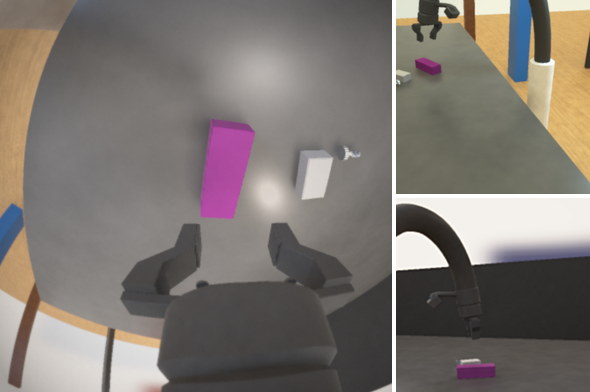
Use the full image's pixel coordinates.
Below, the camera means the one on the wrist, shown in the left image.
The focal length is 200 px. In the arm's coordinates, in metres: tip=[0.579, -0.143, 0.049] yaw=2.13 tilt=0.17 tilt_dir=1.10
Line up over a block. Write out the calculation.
Block: at (225, 167)
Spot straight below the gripper: (223, 176)
Offset right in the image ≈ 0.001 m
Offset up in the image ≈ 0.010 m
Image right, in the arm's axes = (cos(yaw), sin(yaw)) = (cos(2.13), sin(2.13)) = (-0.531, 0.848)
Image up, in the arm's axes = (-sin(yaw), cos(yaw)) = (-0.848, -0.531)
Move = offset right × image right + offset up × image up = 0.001 × (-0.531, 0.848) + 0.010 × (-0.848, -0.531) = (-0.009, -0.004) m
Goal = tip + move = (0.579, -0.143) + (-0.009, -0.004) = (0.570, -0.147) m
Distance to move = √((-0.009)² + (-0.004)²) = 0.010 m
Lined up to begin with (within 0.02 m)? 0.010 < 0.02, so yes
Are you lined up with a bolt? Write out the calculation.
Bolt: at (345, 153)
Spot straight below the gripper: (223, 176)
Offset right in the image ≈ 0.148 m
Offset up in the image ≈ 0.023 m
Image right, in the arm's axes = (cos(yaw), sin(yaw)) = (cos(2.13), sin(2.13)) = (-0.531, 0.848)
Image up, in the arm's axes = (-sin(yaw), cos(yaw)) = (-0.848, -0.531)
Move = offset right × image right + offset up × image up = 0.148 × (-0.531, 0.848) + 0.023 × (-0.848, -0.531) = (-0.098, 0.113) m
Goal = tip + move = (0.579, -0.143) + (-0.098, 0.113) = (0.481, -0.030) m
Distance to move = √((-0.098)² + 0.113²) = 0.150 m
Lined up (within 0.02 m)? 0.150 ≥ 0.02, so no
